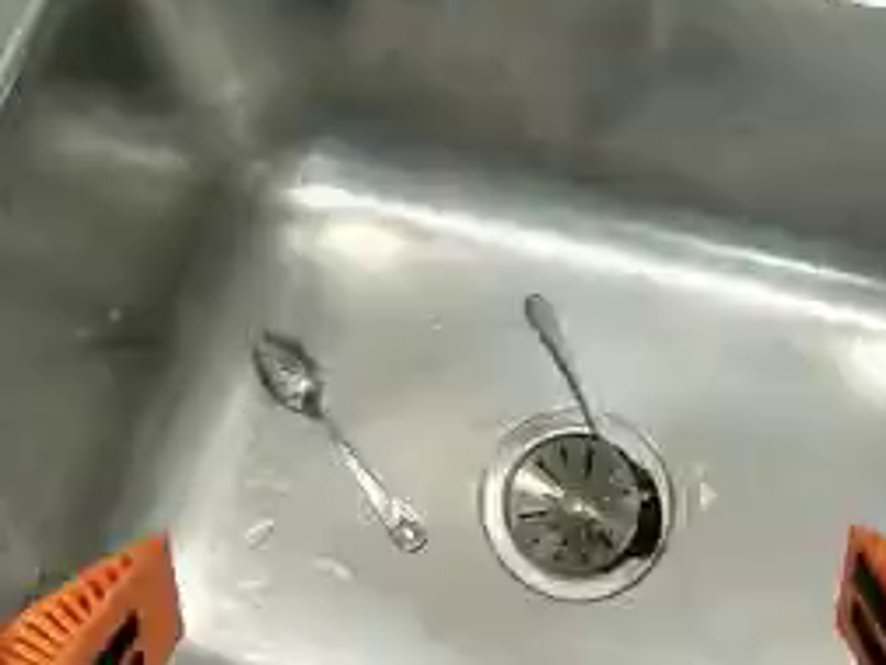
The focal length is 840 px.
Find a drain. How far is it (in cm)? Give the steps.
Pixel: (576, 502)
Endpoints: (576, 414), (576, 600)
Apparent span = 600 − 414 = 186 px
Real span ≈ 10.8 cm
Depth = focal length × real span / apparent span = 840 × 10.8 / 186 = 48.8 cm
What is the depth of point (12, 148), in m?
0.344
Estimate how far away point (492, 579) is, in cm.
48.5
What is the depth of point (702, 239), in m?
0.510
